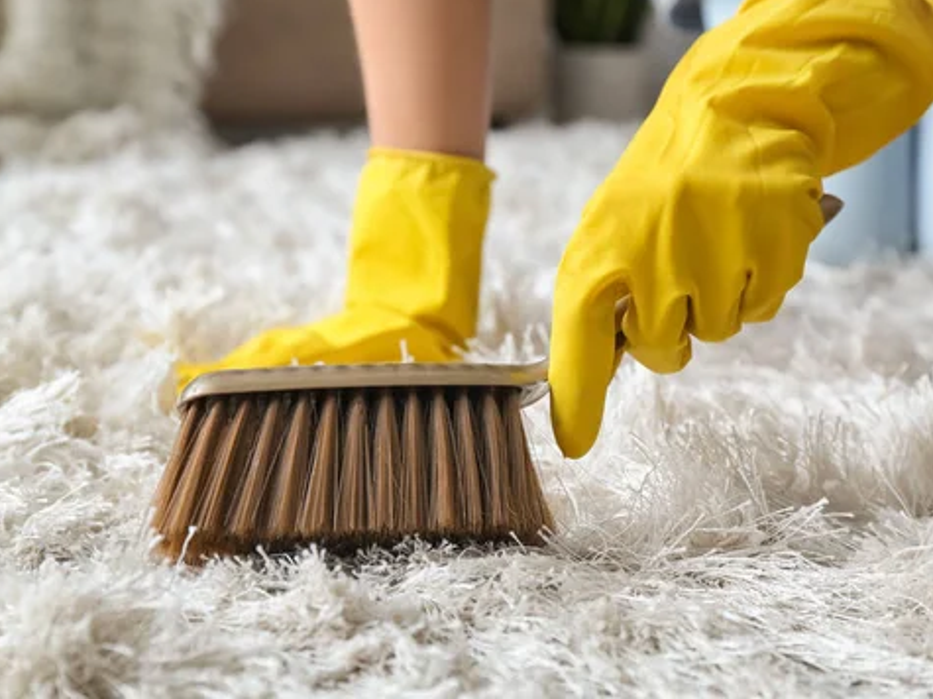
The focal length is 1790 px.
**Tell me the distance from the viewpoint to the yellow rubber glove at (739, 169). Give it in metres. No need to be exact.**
0.68 m

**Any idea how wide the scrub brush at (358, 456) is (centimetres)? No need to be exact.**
7 cm

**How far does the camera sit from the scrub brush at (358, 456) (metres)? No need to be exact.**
0.68 m

